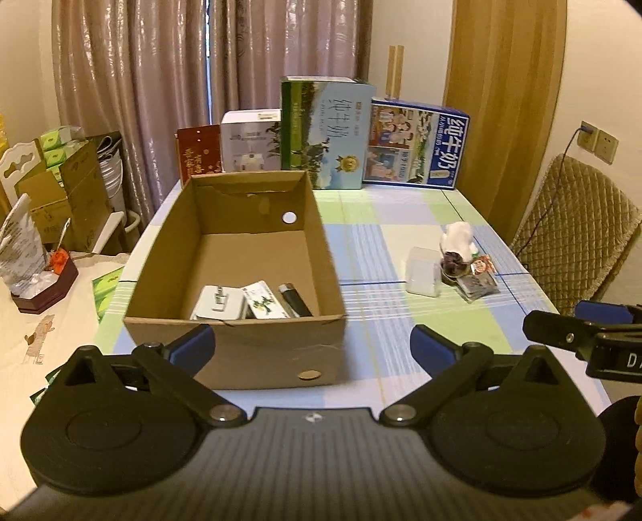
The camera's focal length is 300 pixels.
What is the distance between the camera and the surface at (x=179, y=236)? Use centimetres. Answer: The camera is 43.5 centimetres from the surface at (x=179, y=236).
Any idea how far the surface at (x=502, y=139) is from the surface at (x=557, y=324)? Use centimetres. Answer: It's about 92.6 centimetres.
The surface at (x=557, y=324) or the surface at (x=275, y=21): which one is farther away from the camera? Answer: That's the surface at (x=275, y=21).
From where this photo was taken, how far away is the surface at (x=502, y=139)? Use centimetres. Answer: That's 80.6 centimetres.
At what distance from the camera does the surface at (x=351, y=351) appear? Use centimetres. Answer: That's 38.1 centimetres.
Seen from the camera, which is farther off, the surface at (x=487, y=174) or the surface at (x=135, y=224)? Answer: That's the surface at (x=135, y=224).
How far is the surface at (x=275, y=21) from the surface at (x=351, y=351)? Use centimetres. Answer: Looks like 152.2 centimetres.
